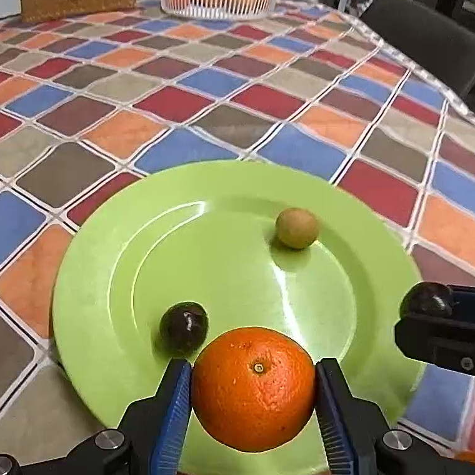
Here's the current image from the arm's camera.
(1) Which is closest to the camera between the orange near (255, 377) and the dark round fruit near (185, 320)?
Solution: orange
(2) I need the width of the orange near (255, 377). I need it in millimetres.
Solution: 36
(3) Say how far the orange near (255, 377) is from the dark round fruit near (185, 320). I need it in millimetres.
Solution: 93
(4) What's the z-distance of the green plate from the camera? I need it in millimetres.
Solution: 252
